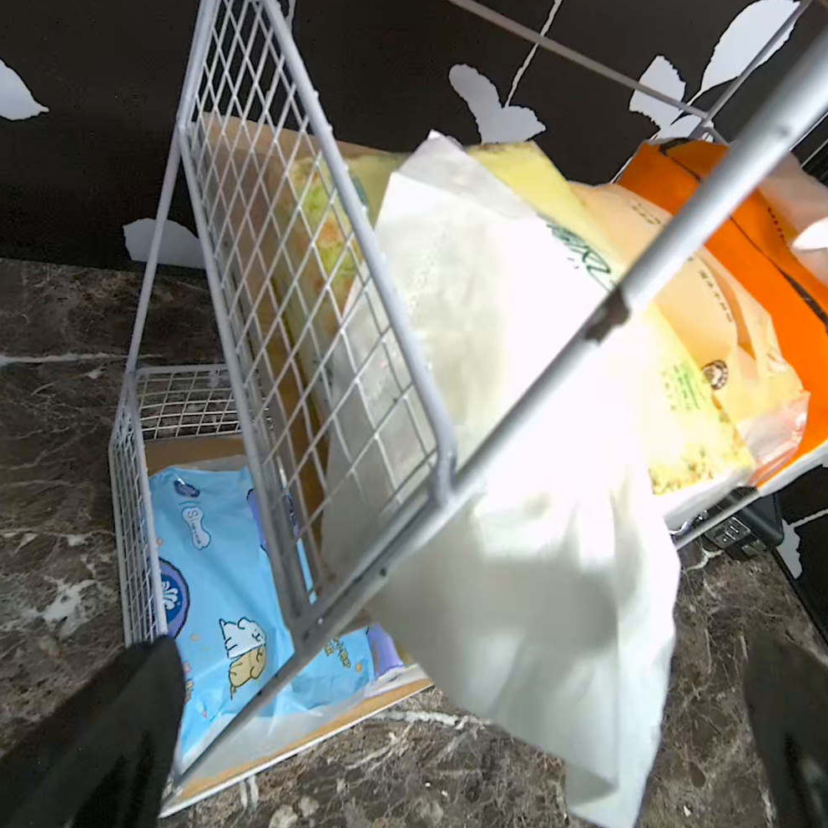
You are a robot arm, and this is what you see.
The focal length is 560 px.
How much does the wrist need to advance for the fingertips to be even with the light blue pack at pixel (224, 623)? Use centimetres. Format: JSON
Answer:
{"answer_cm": 13.6}
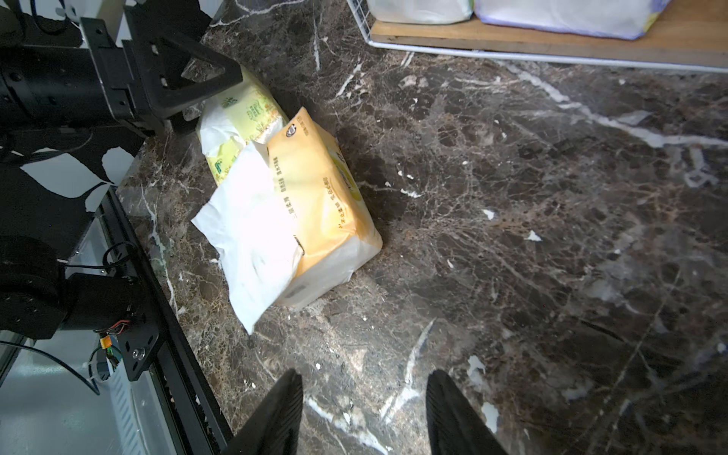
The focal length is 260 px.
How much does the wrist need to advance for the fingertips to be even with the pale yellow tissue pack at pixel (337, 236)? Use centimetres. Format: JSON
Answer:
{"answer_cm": 8.1}
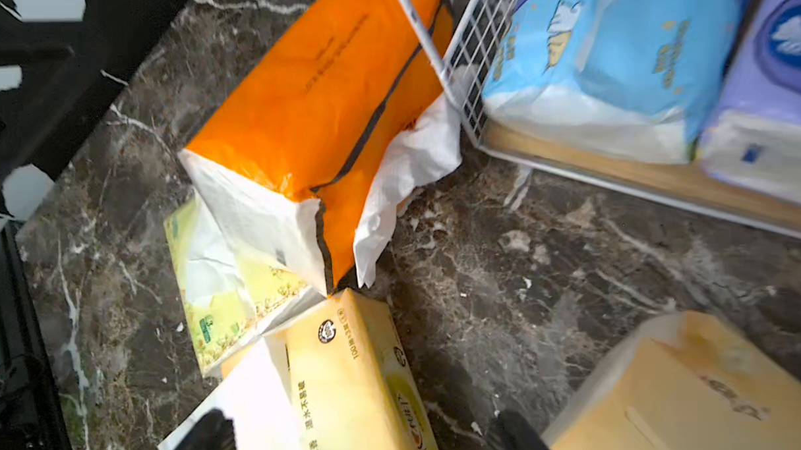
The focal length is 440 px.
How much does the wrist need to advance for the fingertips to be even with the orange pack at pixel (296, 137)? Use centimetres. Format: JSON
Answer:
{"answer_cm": 14.1}
